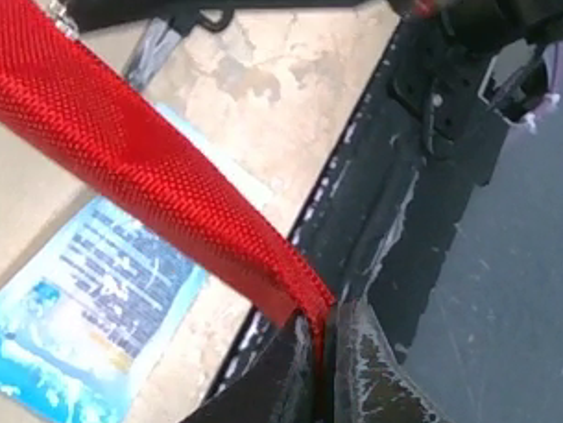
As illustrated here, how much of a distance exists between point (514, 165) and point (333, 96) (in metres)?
0.17

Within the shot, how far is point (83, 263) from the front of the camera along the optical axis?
17.22 inches

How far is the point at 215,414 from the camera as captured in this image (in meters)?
0.10

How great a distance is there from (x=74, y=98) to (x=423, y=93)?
464mm

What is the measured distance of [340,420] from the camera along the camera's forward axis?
0.309ft

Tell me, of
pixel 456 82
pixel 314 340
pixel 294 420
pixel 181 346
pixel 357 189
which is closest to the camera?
pixel 294 420

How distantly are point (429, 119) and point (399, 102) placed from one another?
0.03 m

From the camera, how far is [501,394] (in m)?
0.58

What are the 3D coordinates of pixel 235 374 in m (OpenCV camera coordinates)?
(-0.026, 0.096, 0.483)

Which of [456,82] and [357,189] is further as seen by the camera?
[456,82]

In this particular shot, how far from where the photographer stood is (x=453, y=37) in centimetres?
59.9

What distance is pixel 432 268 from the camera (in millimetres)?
562

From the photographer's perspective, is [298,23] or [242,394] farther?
[298,23]

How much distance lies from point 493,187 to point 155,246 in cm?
28.2

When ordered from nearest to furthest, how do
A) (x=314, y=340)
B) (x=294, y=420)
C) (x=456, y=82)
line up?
(x=294, y=420)
(x=314, y=340)
(x=456, y=82)

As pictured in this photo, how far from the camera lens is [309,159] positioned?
53.6cm

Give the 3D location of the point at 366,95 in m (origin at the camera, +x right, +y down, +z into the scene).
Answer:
(0.062, -0.084, 0.567)

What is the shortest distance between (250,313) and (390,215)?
124 mm

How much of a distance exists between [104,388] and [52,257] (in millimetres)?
75

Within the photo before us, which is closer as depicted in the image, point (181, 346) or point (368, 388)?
point (368, 388)

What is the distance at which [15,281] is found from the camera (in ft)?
1.39

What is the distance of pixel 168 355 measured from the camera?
0.47 m

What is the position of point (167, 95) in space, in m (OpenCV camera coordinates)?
(-0.068, -0.071, 0.492)
